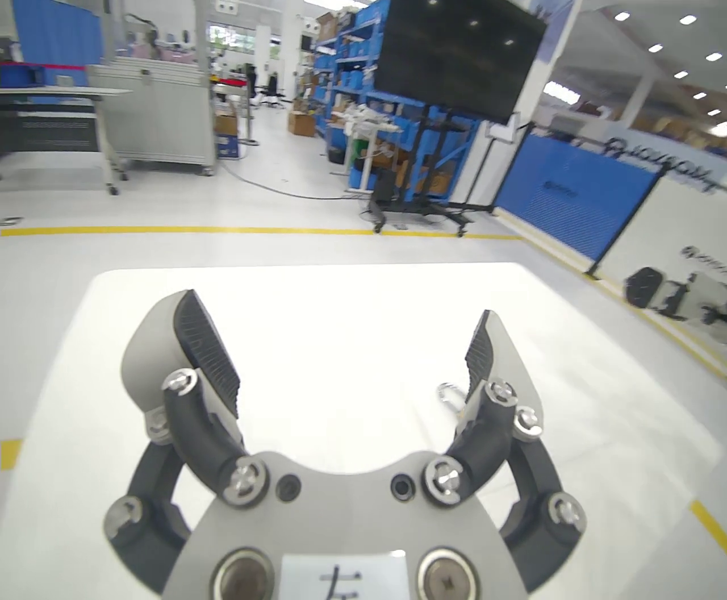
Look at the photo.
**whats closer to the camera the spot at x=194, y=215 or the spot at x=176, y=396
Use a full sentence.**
From the camera's viewpoint, the closer of the spot at x=194, y=215 and the spot at x=176, y=396 is the spot at x=176, y=396.

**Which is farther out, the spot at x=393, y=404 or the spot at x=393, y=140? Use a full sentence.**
Checking the spot at x=393, y=404 against the spot at x=393, y=140, the farther from the camera turns out to be the spot at x=393, y=140.

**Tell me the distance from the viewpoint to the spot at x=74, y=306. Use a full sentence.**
The spot at x=74, y=306 appears at a camera distance of 117 centimetres.

